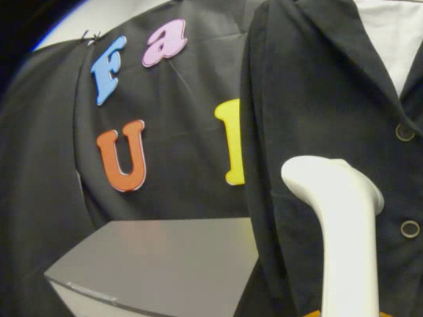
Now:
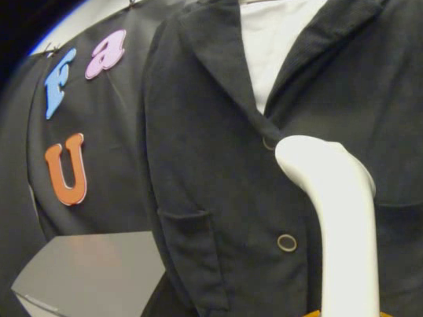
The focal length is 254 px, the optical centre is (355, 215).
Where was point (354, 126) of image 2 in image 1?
out of view
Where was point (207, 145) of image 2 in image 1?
[341, 131]
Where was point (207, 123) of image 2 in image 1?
[341, 109]
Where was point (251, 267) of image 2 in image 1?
hidden
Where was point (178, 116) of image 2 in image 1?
[305, 98]
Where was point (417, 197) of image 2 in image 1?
out of view
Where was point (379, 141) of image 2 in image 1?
out of view
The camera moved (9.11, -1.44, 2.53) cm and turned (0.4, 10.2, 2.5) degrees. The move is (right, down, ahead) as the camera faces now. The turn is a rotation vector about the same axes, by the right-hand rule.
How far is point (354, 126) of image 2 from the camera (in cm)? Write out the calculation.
In image 1: out of view, so can't triangulate
Depth ~ 25.2 cm
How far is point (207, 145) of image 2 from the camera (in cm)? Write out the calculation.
In image 1: (341, 131)
Lens distortion: too large to triangulate
Depth ~ 22.5 cm
